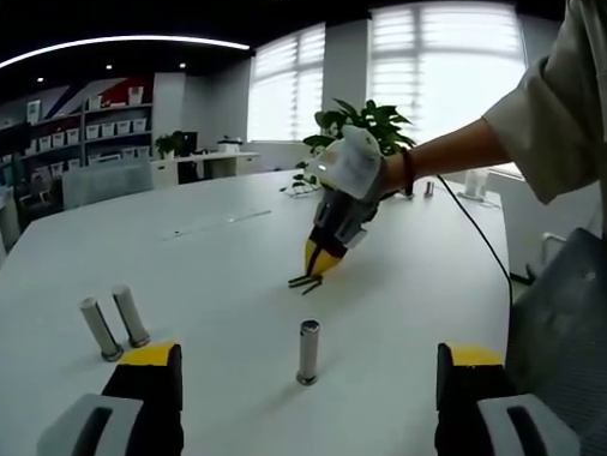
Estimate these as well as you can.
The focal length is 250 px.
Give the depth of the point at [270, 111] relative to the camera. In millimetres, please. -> 3686 mm
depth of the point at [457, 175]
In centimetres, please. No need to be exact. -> 201 cm
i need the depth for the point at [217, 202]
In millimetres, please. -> 751 mm
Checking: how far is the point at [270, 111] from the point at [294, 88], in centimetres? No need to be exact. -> 60 cm
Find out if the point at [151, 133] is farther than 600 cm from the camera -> Nope
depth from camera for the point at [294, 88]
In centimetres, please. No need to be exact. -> 325 cm
